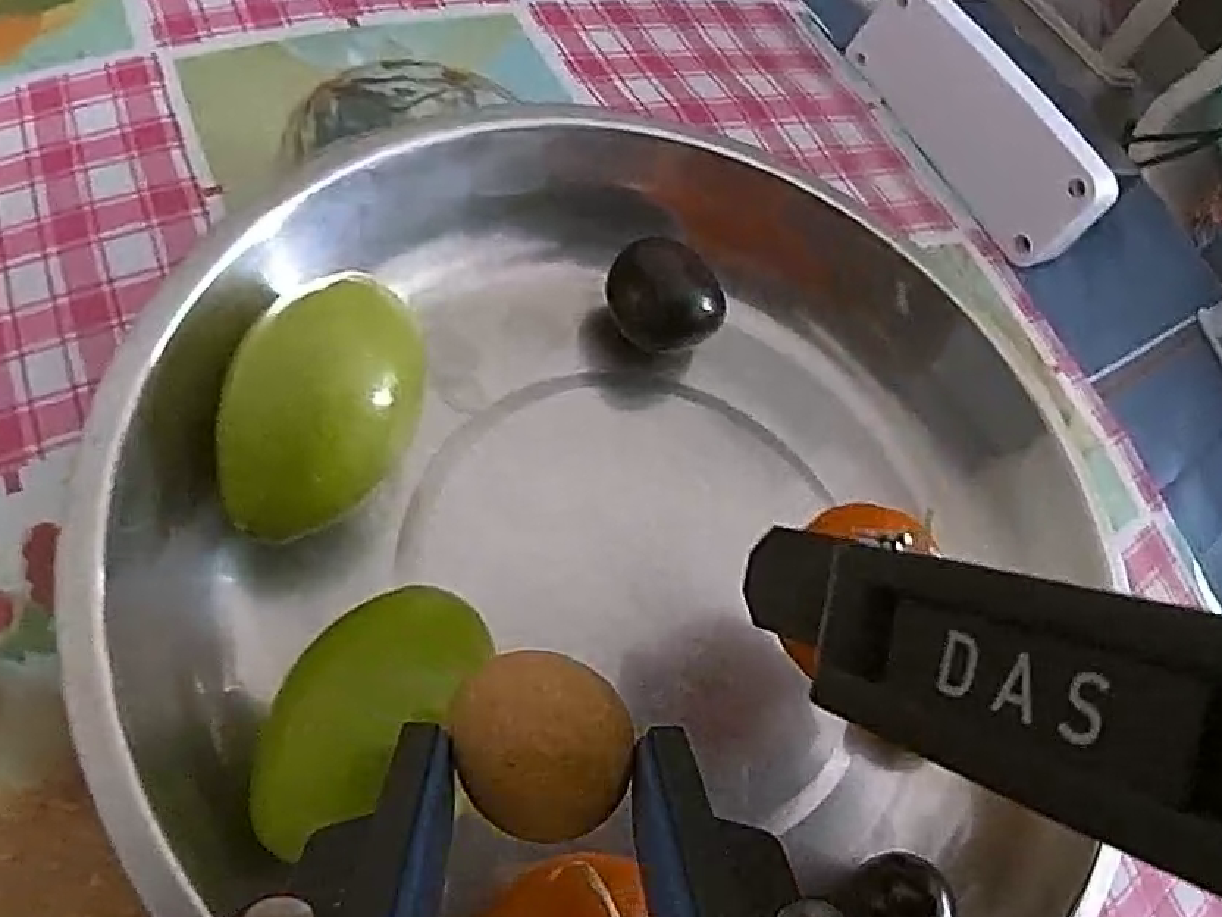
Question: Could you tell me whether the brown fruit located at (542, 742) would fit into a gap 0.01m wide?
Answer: Nope.

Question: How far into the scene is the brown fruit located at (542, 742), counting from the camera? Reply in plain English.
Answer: Measured from the camera, the brown fruit located at (542, 742) is 119mm away.

